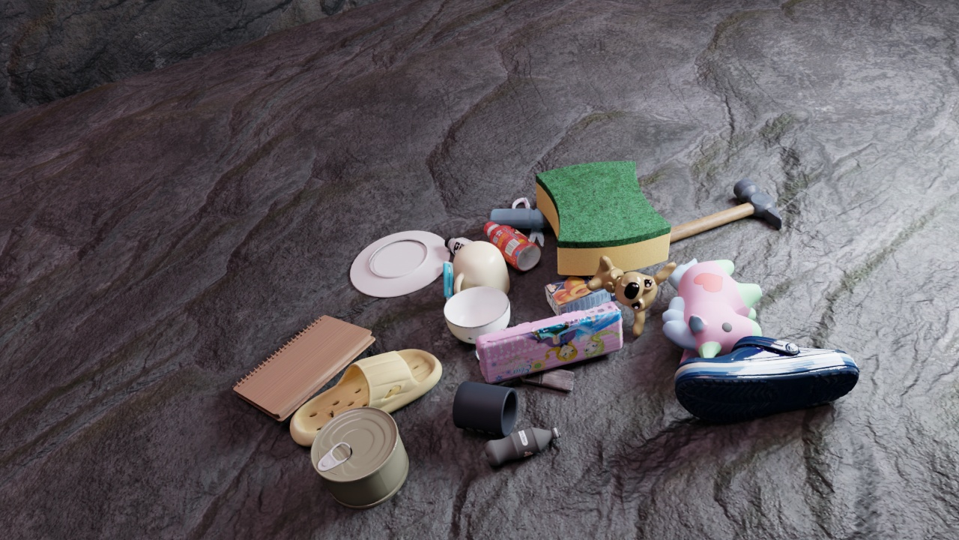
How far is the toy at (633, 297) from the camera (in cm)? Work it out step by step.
Edges: (672, 262), (634, 336)
True size: about 13.5 cm
Apparent size = sqrt((672 - 634)^2 + (336 - 262)^2) = 83 px
Focal length: about 690 px
Distance from the camera = focal length * true size / apparent size = 690 * 13.5 / 83 = 112.2 cm
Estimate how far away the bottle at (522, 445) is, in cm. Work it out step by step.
Edges: (486, 455), (558, 432)
True size: about 10.9 cm
Apparent size = sqrt((558 - 486)^2 + (455 - 432)^2) = 76 px
Distance from the camera = focal length * true size / apparent size = 690 * 10.9 / 76 = 99.0 cm
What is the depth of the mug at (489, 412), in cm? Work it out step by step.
Edges: (452, 404), (517, 414)
True size: about 9.9 cm
Apparent size = sqrt((517 - 452)^2 + (414 - 404)^2) = 66 px
Distance from the camera = focal length * true size / apparent size = 690 * 9.9 / 66 = 103.5 cm
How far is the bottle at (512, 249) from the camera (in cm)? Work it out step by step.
Edges: (484, 224), (536, 264)
True size: about 12.6 cm
Apparent size = sqrt((536 - 484)^2 + (264 - 224)^2) = 66 px
Distance from the camera = focal length * true size / apparent size = 690 * 12.6 / 66 = 131.7 cm
